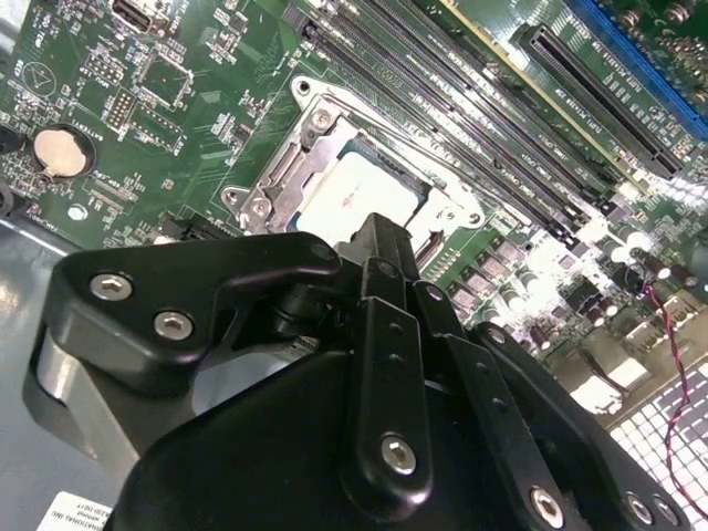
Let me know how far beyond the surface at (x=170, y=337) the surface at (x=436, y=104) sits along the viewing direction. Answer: Looks like 4.4in.
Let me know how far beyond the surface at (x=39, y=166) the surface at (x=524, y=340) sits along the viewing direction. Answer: Looks like 2.2in.
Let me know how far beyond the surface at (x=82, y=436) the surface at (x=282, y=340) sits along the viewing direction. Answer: Looks like 1.3in.
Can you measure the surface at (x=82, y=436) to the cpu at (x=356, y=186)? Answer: About 5.4in, straight-line.
